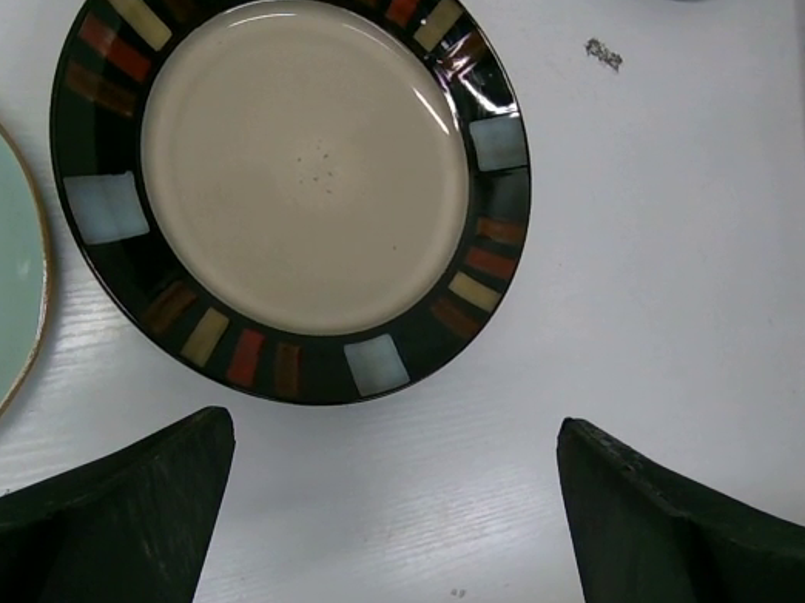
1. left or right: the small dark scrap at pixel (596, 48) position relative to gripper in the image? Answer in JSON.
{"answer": "right"}
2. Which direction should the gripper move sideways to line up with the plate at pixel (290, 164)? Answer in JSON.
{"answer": "left"}
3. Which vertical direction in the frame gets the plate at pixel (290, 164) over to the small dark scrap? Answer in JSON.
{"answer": "up"}
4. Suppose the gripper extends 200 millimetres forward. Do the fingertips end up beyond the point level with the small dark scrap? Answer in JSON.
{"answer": false}
